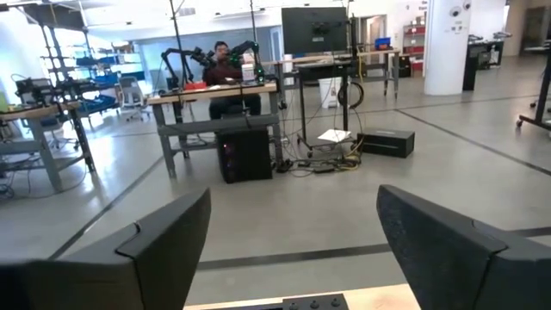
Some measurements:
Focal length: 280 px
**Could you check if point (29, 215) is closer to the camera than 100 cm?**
no

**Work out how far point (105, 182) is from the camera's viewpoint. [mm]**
~2303 mm

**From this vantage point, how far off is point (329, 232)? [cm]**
~149.8 cm

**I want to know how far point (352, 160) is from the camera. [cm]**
~224.1 cm

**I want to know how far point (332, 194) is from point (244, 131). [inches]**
~30.0 in

